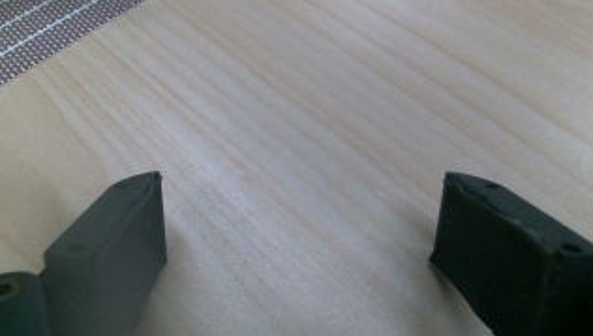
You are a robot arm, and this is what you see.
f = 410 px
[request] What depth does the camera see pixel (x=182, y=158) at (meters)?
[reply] Approximately 0.118 m
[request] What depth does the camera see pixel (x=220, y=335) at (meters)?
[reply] Approximately 0.094 m
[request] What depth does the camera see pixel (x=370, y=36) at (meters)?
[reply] Approximately 0.148 m
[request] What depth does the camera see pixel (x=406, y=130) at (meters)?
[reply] Approximately 0.128 m
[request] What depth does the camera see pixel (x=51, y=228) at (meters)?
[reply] Approximately 0.104 m
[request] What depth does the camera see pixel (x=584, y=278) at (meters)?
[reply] Approximately 0.066 m
